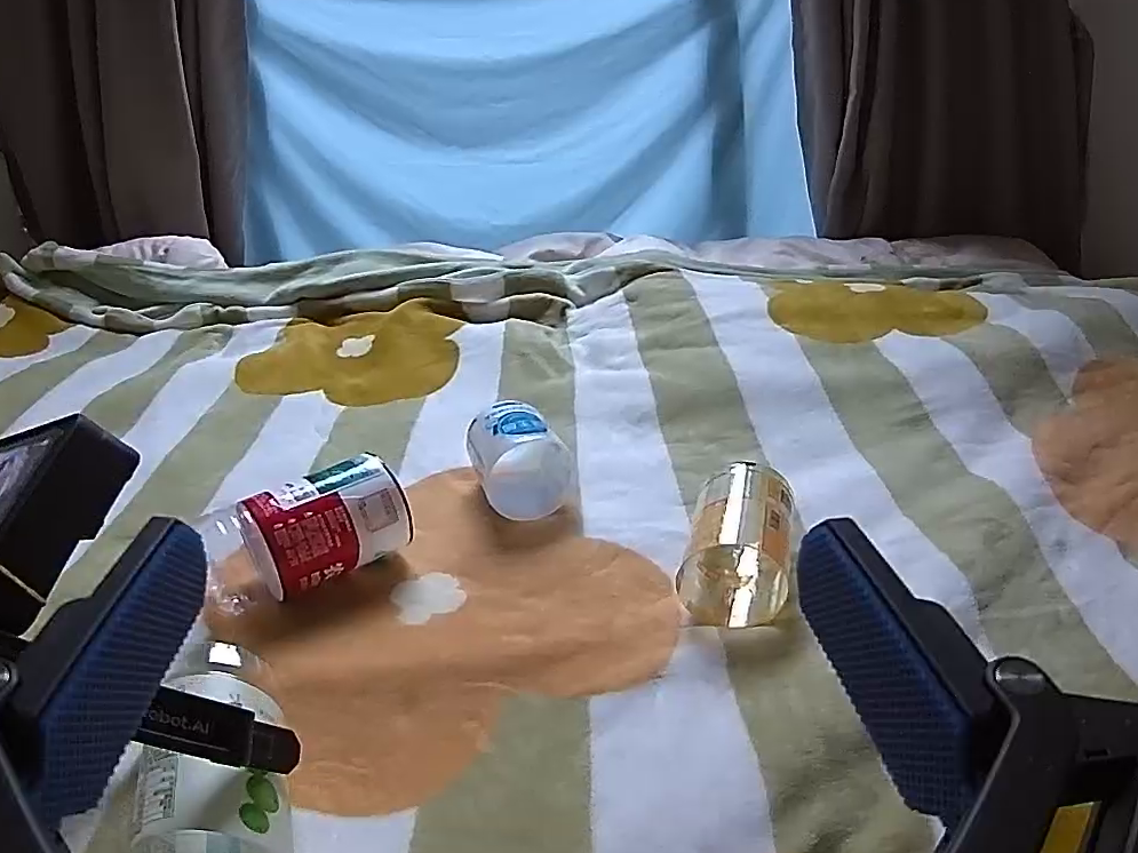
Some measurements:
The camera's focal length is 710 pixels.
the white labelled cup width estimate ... 6.1 centimetres
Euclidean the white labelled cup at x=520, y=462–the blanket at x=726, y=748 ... 22.8 centimetres
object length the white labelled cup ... 8.6 centimetres
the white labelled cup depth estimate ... 43.9 centimetres
